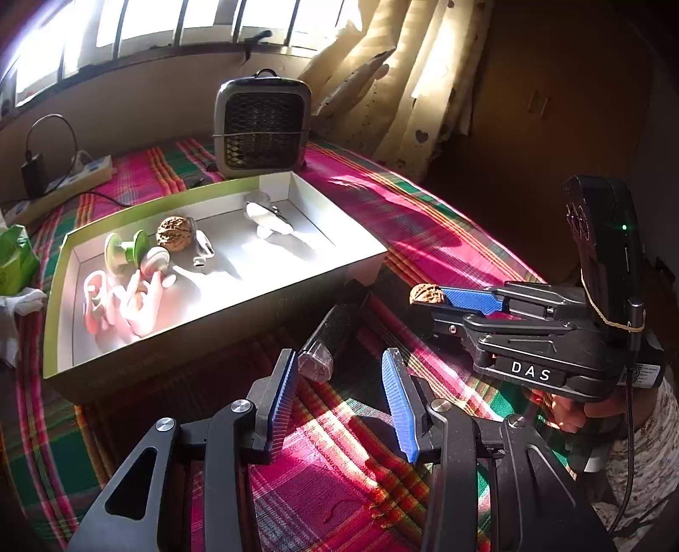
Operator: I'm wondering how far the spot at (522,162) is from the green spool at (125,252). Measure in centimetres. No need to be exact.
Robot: 107 centimetres.
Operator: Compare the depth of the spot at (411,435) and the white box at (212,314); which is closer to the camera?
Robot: The spot at (411,435).
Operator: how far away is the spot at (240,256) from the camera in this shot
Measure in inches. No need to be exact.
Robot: 8 inches.
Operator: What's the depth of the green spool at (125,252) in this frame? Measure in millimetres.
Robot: 148 millimetres.
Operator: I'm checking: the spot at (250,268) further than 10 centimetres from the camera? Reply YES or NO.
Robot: YES.
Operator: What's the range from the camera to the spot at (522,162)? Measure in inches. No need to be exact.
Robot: 27 inches.
